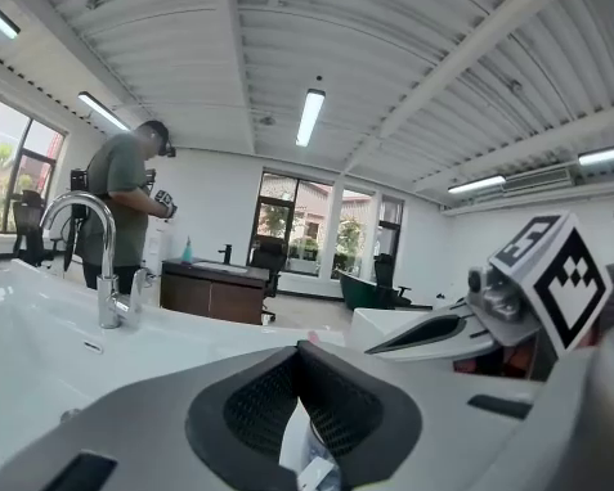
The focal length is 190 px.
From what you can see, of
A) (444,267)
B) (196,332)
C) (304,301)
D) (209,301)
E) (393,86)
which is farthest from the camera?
(444,267)

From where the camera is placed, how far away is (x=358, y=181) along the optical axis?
4011 millimetres

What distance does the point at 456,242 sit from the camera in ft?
13.80

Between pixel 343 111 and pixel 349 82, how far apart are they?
495 millimetres

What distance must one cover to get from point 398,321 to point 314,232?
2748 millimetres

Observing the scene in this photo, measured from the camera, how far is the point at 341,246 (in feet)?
13.24

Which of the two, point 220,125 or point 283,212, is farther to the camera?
point 283,212

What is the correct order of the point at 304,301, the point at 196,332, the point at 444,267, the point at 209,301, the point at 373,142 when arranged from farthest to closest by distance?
the point at 444,267 → the point at 304,301 → the point at 373,142 → the point at 209,301 → the point at 196,332

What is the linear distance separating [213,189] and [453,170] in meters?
4.41

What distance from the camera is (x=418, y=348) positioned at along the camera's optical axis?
0.398 ft

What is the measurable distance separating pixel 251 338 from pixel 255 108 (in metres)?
2.94

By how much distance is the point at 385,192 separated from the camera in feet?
13.52

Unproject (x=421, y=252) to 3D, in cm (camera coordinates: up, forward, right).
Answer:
(-15.5, 427.1, 271.1)

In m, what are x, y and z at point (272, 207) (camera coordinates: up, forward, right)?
(0.763, 3.793, -0.688)

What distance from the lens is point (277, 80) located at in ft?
5.91

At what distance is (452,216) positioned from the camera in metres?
4.40

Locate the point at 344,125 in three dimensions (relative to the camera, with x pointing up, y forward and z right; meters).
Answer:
(1.709, 2.510, 0.544)

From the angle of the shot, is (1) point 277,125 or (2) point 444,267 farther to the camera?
(2) point 444,267

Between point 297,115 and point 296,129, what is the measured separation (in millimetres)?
364

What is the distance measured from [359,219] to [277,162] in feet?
6.84

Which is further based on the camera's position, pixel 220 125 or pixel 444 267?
pixel 444 267

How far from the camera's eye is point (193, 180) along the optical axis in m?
3.33

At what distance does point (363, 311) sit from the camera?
4.995 ft
